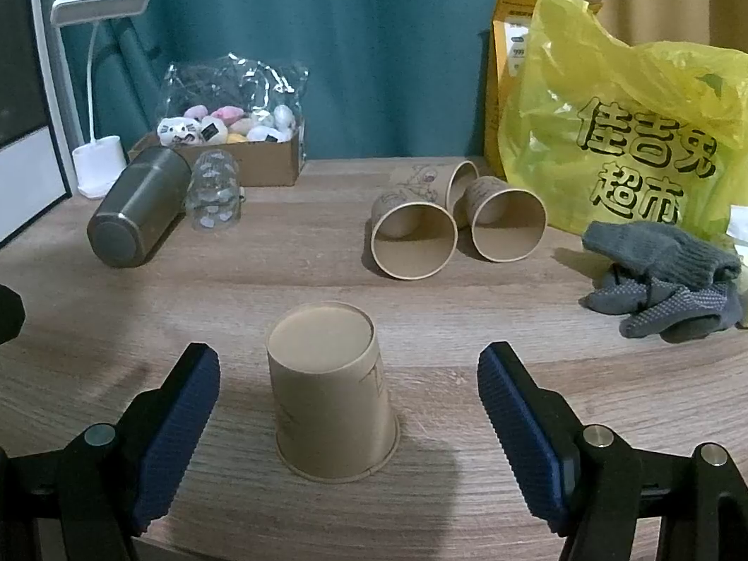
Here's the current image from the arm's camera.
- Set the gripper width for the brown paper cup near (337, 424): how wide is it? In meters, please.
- About 0.054 m across.
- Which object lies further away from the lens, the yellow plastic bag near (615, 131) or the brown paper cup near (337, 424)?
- The yellow plastic bag is further away.
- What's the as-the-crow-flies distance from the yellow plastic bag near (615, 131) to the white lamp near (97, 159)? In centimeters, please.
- approx 74.1 cm
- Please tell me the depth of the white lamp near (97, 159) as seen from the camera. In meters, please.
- Close to 0.630 m.
